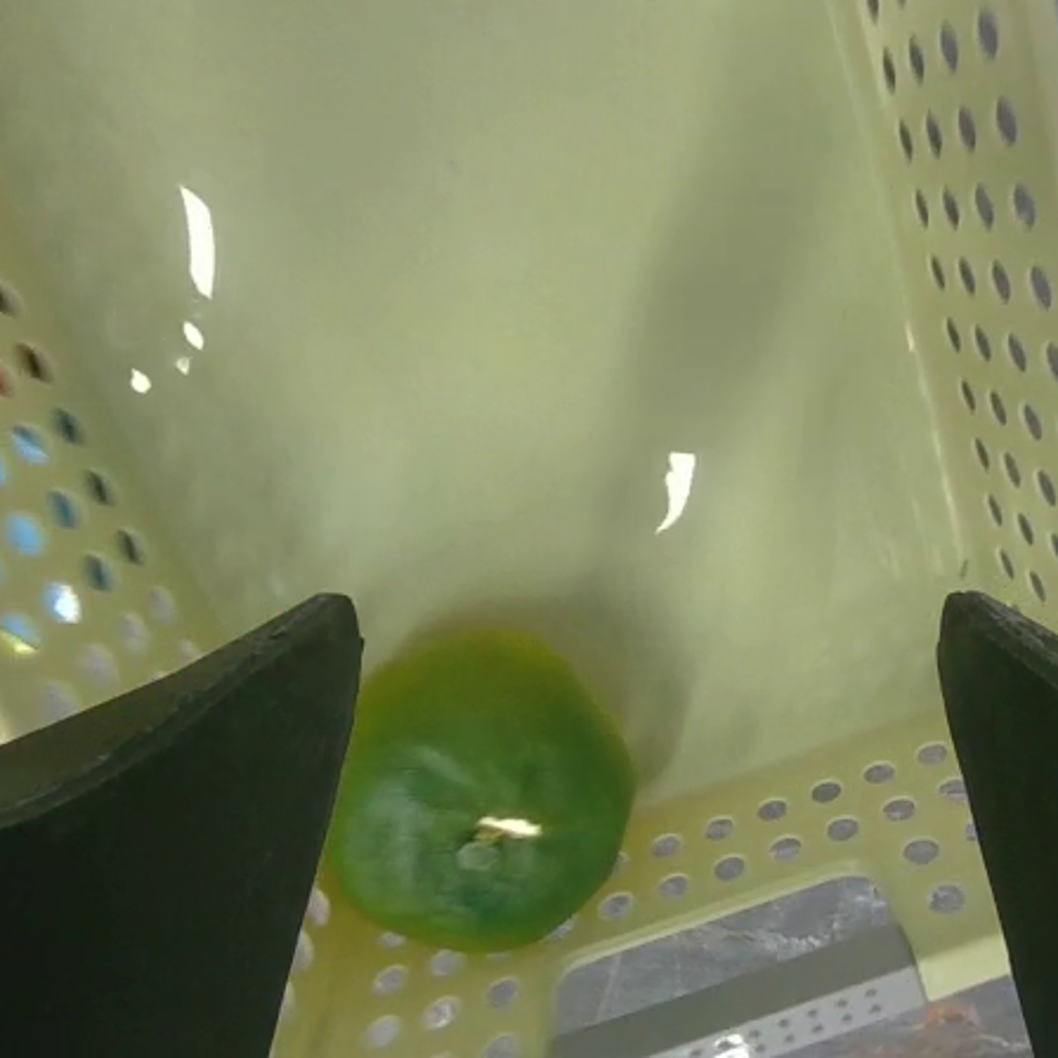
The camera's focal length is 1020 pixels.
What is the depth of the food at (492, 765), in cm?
22.6
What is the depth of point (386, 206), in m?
0.235
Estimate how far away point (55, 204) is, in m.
0.225
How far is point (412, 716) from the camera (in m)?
0.222
